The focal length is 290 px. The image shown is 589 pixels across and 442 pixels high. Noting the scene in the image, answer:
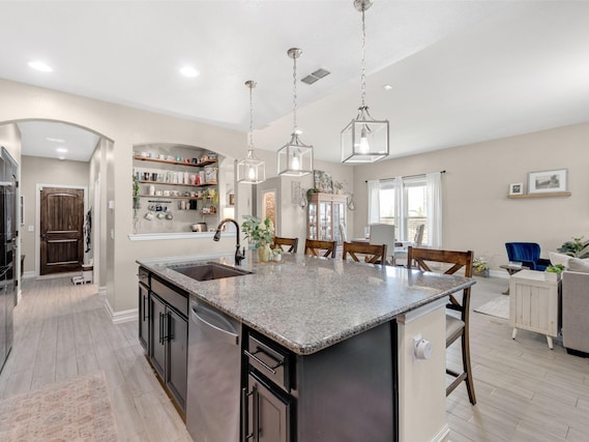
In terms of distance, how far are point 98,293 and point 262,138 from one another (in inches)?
164

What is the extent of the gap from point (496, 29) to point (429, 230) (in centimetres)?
512

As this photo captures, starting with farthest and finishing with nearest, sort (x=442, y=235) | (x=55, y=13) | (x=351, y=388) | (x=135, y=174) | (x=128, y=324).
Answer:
(x=442, y=235), (x=135, y=174), (x=128, y=324), (x=55, y=13), (x=351, y=388)

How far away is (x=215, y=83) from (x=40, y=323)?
359 centimetres

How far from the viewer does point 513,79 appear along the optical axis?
3510mm

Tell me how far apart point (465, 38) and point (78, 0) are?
313cm

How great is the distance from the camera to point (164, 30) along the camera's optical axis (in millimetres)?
2195

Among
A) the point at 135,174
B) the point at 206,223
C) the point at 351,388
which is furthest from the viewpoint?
the point at 206,223

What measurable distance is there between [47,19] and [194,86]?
1300mm

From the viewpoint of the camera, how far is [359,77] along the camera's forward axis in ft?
9.83

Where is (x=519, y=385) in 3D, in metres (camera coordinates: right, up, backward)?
(1.72, -1.27, -2.28)

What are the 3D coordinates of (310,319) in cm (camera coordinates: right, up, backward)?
(6, -38, -111)

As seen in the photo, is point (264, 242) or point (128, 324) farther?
point (128, 324)

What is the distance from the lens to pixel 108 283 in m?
3.97

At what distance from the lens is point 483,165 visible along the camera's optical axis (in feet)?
20.7

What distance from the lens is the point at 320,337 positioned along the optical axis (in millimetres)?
933

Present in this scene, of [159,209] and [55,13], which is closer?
[55,13]

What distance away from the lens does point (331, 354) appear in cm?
106

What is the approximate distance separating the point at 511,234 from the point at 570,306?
3.71 metres

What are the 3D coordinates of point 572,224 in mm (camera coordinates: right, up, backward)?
(4897, -56, -5267)

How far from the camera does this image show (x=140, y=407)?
6.40 feet

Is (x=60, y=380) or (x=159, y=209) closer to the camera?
(x=60, y=380)

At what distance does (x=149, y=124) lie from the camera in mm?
3796
